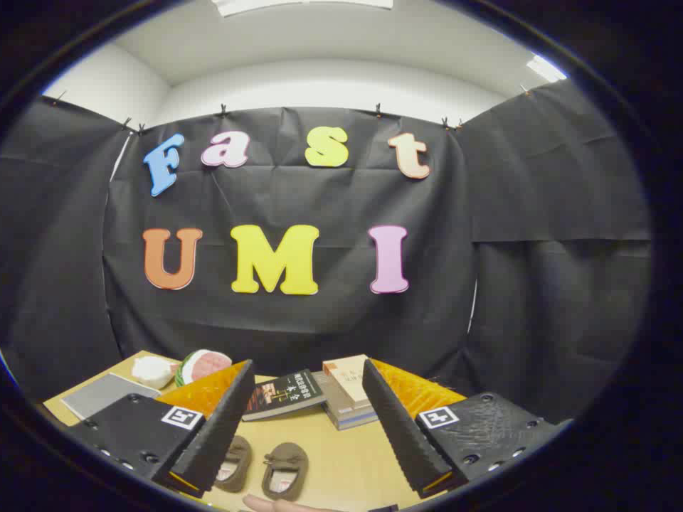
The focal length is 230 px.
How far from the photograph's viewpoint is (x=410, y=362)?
87.7 cm

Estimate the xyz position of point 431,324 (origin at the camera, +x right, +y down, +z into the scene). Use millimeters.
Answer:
(392, 330, 888)

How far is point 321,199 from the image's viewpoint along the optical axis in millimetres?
925

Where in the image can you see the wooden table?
(345, 455)

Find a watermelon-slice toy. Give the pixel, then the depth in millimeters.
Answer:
[202,365], 558 millimeters

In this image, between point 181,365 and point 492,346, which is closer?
point 181,365

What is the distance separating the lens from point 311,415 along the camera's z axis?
1.699ft

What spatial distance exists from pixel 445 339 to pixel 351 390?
0.568 m

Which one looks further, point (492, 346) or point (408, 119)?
point (408, 119)

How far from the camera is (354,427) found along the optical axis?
1.422 feet

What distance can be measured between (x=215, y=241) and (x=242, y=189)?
0.926 ft

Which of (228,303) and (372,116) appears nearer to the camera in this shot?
(228,303)

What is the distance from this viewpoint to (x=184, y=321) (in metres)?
0.803

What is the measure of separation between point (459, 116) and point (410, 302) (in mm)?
1306

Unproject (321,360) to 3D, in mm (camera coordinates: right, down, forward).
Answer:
(-70, 494, 850)

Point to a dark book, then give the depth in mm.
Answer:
(284,393), 531 mm

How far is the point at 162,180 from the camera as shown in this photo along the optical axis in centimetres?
83.3

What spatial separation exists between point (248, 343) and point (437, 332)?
0.805m

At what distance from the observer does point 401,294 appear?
906 millimetres

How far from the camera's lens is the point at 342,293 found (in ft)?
2.904
